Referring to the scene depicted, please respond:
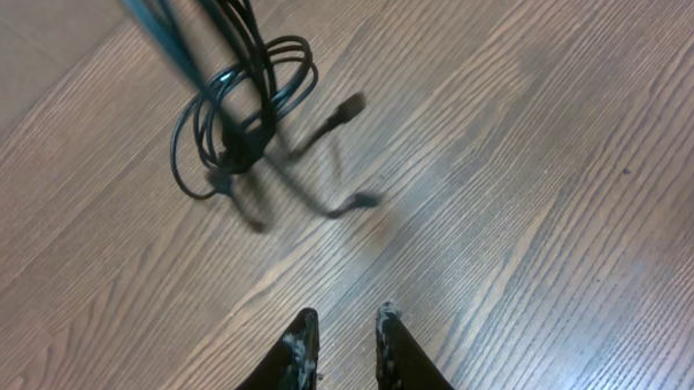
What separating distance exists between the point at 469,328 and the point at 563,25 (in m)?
0.341

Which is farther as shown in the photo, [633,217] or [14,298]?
[14,298]

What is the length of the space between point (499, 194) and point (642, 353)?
185 millimetres

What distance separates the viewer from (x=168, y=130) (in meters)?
0.438

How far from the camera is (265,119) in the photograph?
1.392 ft

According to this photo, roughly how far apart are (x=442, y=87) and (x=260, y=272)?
0.276m

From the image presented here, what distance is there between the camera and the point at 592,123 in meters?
0.375

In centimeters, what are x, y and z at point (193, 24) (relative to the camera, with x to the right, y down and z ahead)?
(-19.3, -21.5, 47.2)

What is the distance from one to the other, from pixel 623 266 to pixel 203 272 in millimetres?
409

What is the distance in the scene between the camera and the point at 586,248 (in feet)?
1.139

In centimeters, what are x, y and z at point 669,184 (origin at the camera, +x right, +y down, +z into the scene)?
(31.1, -1.0, 35.1)

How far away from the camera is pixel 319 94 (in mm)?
423

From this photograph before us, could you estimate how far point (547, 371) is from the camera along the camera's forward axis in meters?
0.327

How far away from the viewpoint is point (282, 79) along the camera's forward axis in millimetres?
435

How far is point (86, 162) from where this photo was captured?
0.442 meters

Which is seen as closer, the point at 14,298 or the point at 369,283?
the point at 369,283

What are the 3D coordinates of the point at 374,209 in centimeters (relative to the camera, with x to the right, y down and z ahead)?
(2.8, 1.5, 38.3)

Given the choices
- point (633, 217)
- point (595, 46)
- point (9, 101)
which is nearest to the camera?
point (633, 217)

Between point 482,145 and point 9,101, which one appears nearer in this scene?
point 482,145

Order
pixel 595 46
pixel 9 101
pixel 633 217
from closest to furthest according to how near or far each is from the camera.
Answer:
pixel 633 217 → pixel 595 46 → pixel 9 101

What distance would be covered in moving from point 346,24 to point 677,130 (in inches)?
14.37

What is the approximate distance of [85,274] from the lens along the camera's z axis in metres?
0.407

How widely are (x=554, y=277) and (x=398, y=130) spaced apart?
0.689ft
